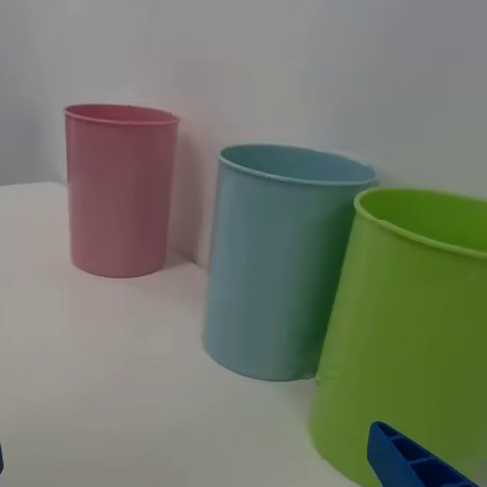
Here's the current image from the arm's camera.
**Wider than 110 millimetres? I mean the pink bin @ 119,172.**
Yes.

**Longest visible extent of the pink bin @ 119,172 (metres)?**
About 0.267 metres.

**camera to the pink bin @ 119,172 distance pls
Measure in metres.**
About 0.648 metres.

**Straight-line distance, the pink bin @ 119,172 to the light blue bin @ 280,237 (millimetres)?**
About 282 millimetres.

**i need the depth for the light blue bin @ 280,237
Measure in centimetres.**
About 45.5 centimetres.

